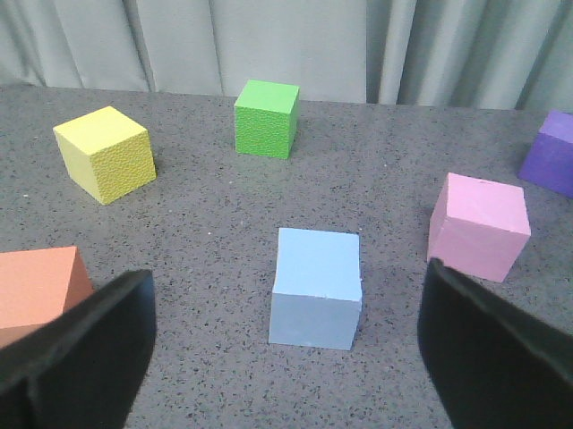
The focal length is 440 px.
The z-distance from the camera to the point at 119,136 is 40.6 centimetres.
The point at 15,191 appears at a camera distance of 42.9 centimetres.
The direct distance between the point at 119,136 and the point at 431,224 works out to 30.0 centimetres.
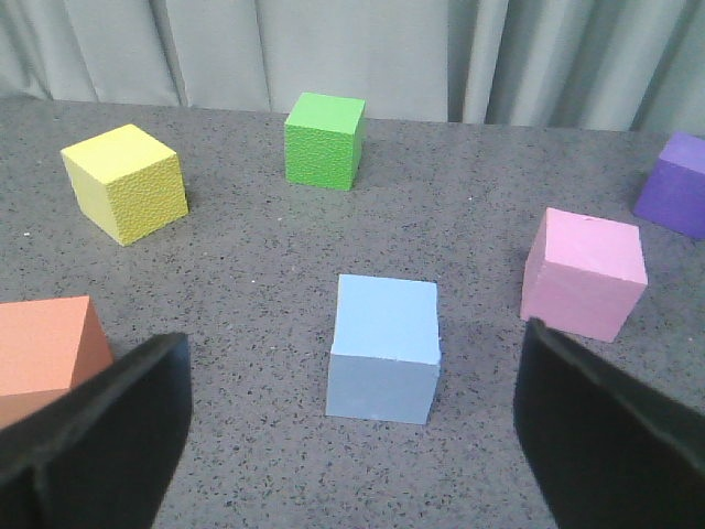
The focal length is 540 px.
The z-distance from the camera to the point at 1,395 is 25.3 centimetres.
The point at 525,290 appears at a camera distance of 39.4 centimetres.
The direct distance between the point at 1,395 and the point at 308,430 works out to 15.6 centimetres.
